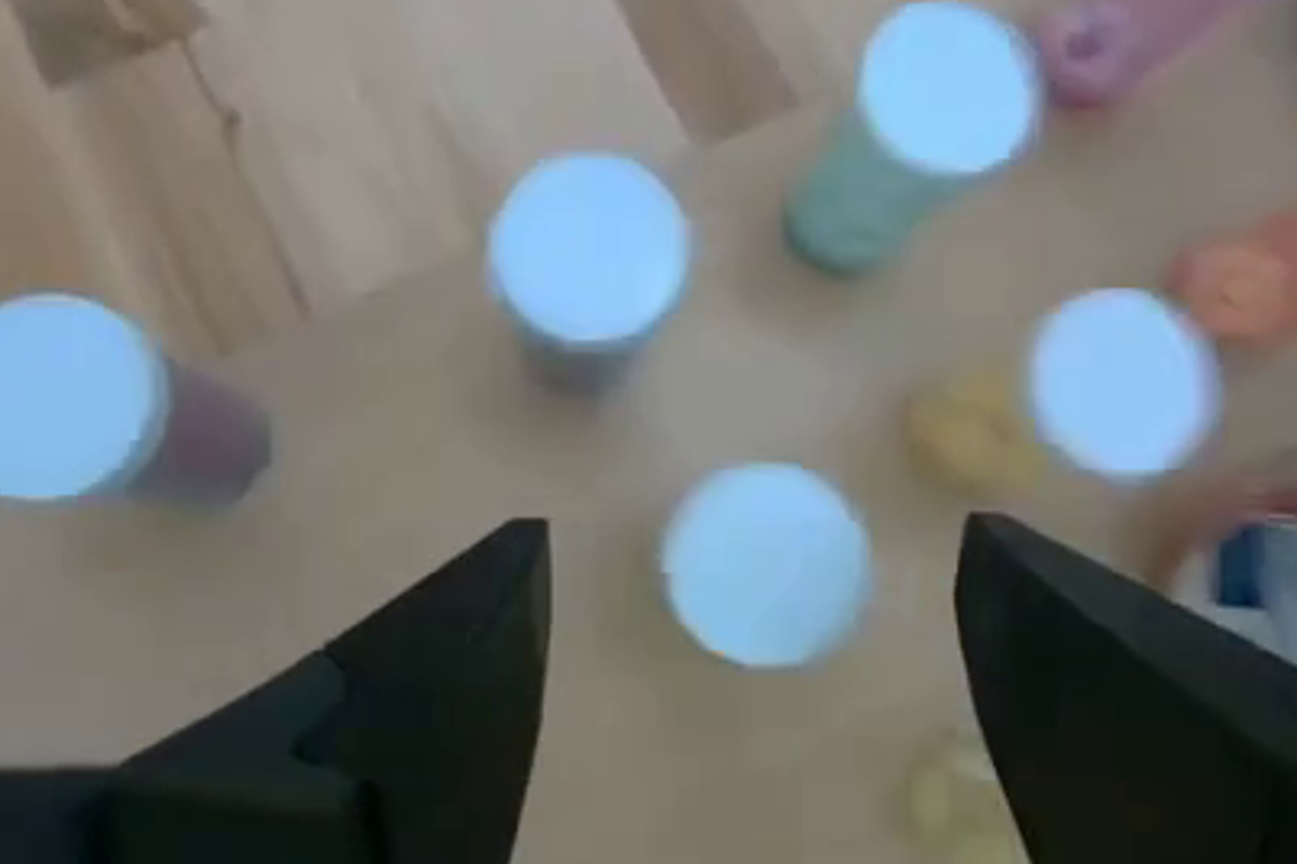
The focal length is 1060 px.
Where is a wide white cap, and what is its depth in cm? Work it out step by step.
Pixel: (1123, 376)
Edges: (1125, 289), (1125, 480)
Span in the image = 480 - 289 = 191 px
True span ≈ 2.6 cm
Depth = focal length * true span / span in the image = 1060 * 2.6 / 191 = 14.4 cm
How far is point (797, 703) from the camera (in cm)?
19.1
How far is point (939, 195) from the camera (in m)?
0.155
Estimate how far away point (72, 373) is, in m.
0.130
